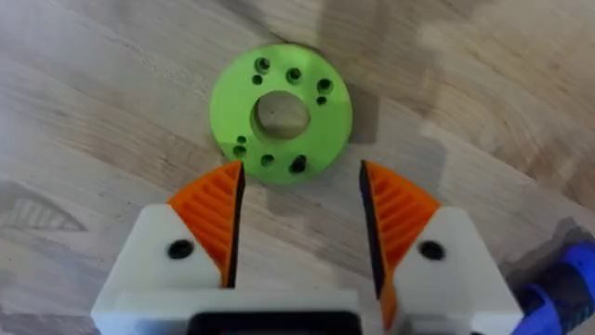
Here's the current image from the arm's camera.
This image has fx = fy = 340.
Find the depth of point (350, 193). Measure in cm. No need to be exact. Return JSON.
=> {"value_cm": 25}
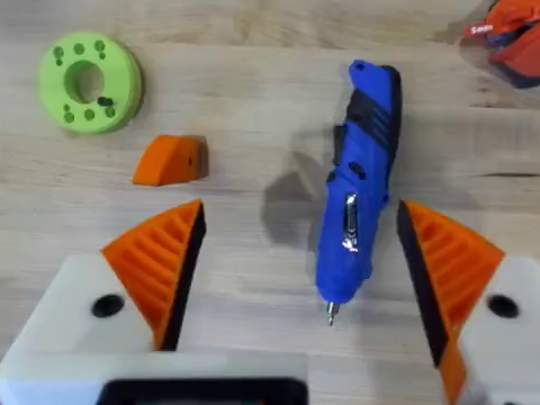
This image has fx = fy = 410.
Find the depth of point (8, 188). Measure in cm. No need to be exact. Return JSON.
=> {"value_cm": 41}
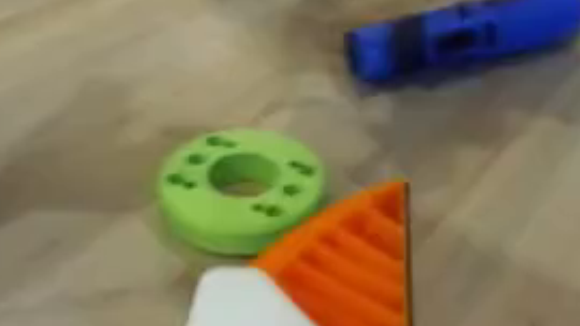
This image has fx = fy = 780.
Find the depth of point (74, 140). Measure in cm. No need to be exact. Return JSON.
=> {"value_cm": 48}
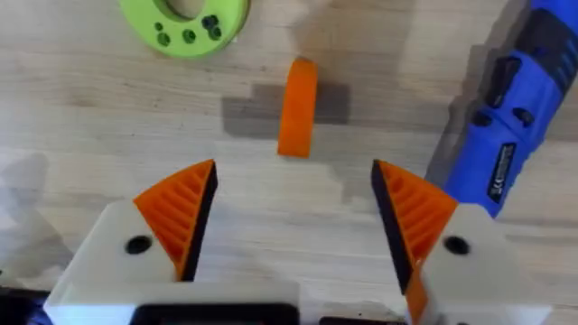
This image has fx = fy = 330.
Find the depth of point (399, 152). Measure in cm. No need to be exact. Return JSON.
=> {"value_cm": 29}
